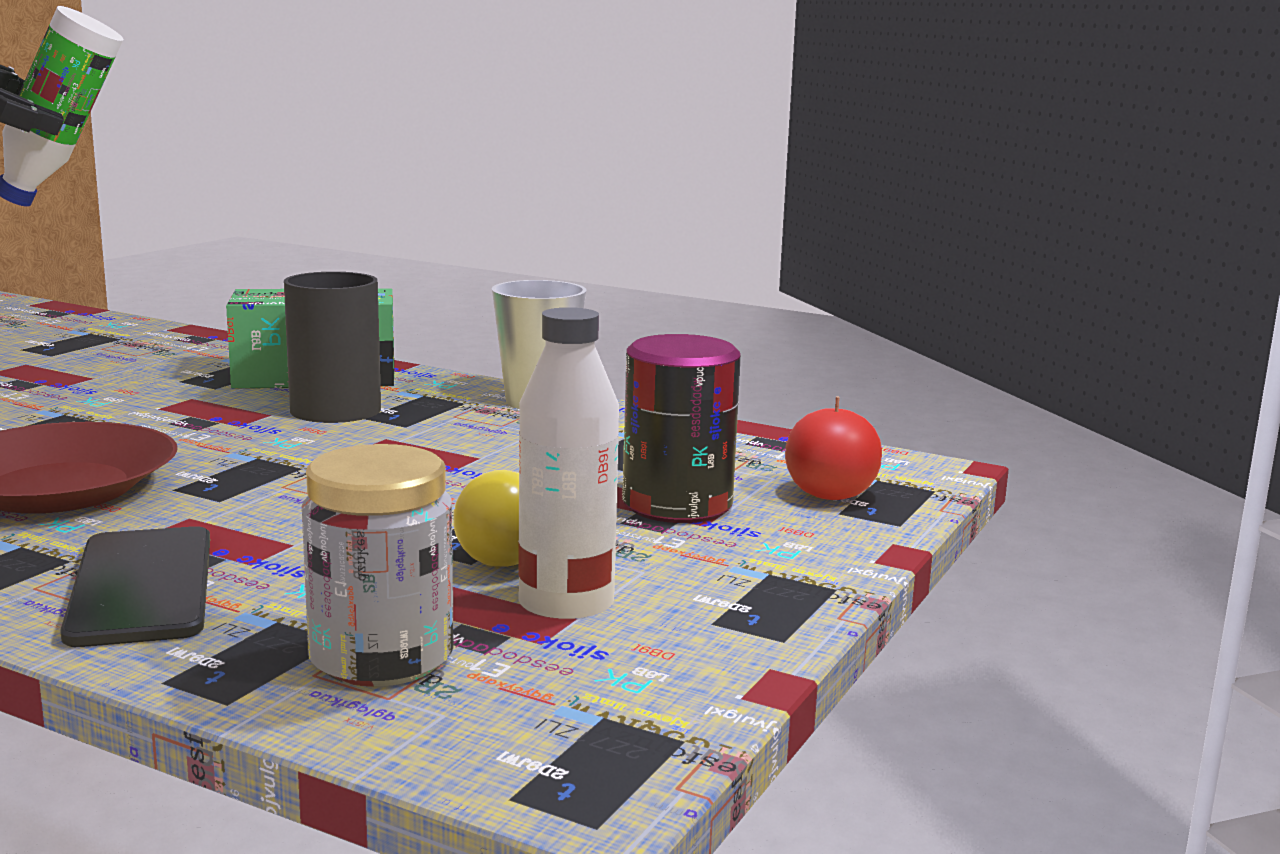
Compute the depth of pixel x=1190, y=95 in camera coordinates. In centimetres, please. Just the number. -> 357.2
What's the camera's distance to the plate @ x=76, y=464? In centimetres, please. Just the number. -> 94.8
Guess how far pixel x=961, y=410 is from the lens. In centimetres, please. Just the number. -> 421.5
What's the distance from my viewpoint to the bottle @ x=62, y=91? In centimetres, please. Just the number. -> 108.8
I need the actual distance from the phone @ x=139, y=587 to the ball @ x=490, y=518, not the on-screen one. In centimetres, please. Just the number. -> 19.4
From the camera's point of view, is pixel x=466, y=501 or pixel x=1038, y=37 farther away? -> pixel x=1038, y=37
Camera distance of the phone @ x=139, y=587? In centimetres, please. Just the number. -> 74.5
